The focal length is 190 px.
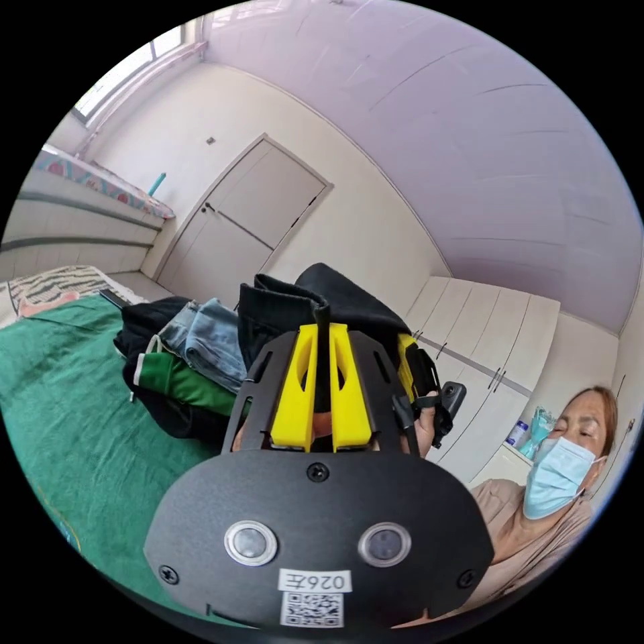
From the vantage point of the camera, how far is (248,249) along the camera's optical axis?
2.260 meters

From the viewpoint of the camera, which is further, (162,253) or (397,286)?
(397,286)

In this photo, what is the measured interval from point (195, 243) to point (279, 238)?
111.9 cm

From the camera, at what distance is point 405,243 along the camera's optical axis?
291.9cm

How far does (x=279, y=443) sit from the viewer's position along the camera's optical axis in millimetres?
62

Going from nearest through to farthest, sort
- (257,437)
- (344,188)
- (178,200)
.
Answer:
(257,437) < (178,200) < (344,188)

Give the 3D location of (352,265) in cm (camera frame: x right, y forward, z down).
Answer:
(42.9, 269.4, -91.7)

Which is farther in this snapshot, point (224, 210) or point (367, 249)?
point (367, 249)

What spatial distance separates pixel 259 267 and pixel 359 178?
2044mm

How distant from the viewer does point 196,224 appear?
1.863m

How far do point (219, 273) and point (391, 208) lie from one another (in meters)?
2.813

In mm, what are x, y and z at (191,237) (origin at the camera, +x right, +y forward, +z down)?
(-1677, 1895, -1135)

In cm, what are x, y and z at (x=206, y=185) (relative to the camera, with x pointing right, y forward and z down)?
(-152.5, 175.3, -184.1)

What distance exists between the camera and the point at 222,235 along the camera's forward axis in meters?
2.054

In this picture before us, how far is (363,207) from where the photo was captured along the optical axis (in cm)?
251.7

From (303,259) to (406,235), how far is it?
6.222ft

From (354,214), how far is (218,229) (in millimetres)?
1921

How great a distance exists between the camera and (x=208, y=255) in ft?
6.761

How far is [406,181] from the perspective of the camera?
2132mm

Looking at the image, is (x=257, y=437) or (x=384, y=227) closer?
(x=257, y=437)

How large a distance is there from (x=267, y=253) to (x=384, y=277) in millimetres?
1860

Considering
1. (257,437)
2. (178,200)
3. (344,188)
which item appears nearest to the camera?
(257,437)

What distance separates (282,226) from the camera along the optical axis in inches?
91.29
